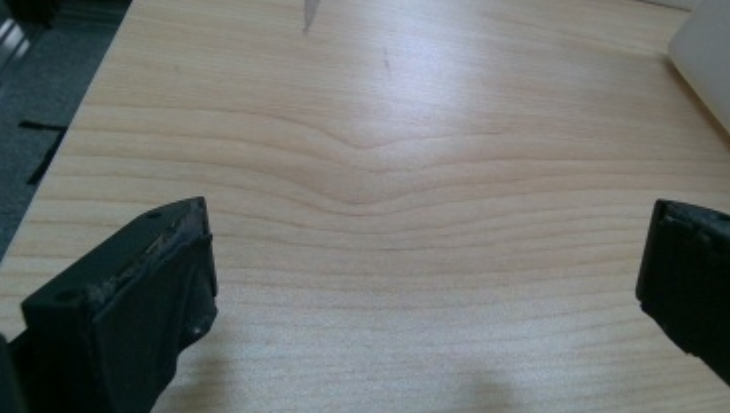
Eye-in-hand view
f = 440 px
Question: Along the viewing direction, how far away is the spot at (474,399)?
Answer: around 10.1 cm

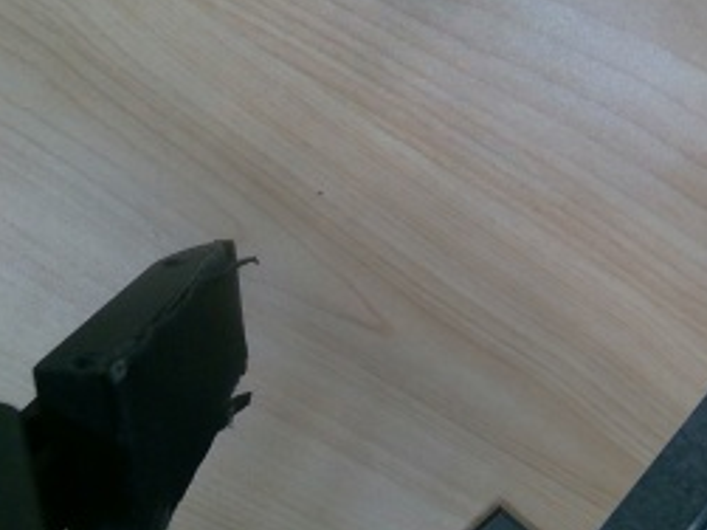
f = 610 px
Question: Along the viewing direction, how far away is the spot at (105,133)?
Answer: around 17.8 cm

